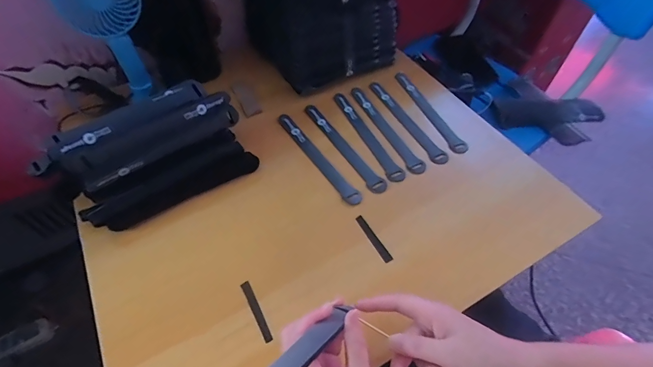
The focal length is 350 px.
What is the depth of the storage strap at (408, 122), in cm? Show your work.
Edge pixels: (370, 85), (445, 163)
True span ~ 17.2 cm
Span in the image = sqrt((445 - 370)**2 + (163 - 85)**2) = 108 px
Depth = focal length * true span / span in the image = 350 * 17.2 / 108 = 55.7 cm
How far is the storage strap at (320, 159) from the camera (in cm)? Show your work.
Edge pixels: (278, 117), (358, 204)
True span ~ 17.0 cm
Span in the image = sqrt((358 - 278)**2 + (204 - 117)**2) = 118 px
Depth = focal length * true span / span in the image = 350 * 17.0 / 118 = 50.4 cm
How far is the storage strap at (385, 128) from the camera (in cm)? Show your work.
Edge pixels: (351, 91), (421, 172)
True span ~ 16.6 cm
Span in the image = sqrt((421 - 351)**2 + (172 - 91)**2) = 107 px
Depth = focal length * true span / span in the image = 350 * 16.6 / 107 = 54.3 cm
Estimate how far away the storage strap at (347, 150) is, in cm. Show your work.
Edge pixels: (304, 109), (383, 192)
True span ~ 17.0 cm
Span in the image = sqrt((383 - 304)**2 + (192 - 109)**2) = 115 px
Depth = focal length * true span / span in the image = 350 * 17.0 / 115 = 51.7 cm
